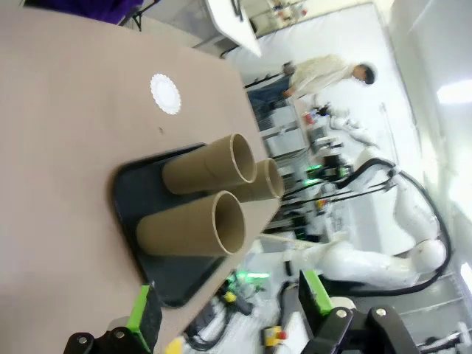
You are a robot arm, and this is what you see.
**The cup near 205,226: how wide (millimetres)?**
Around 72 millimetres, I'd say.

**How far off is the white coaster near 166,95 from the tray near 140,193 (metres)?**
Around 0.241 metres, point to point.

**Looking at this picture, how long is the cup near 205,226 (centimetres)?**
My estimate is 16.4 centimetres.

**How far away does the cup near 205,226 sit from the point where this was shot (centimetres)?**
About 32.4 centimetres.

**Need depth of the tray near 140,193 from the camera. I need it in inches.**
The tray near 140,193 sits about 16.6 inches away.

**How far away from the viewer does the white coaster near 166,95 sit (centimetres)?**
I'd estimate 54.7 centimetres.

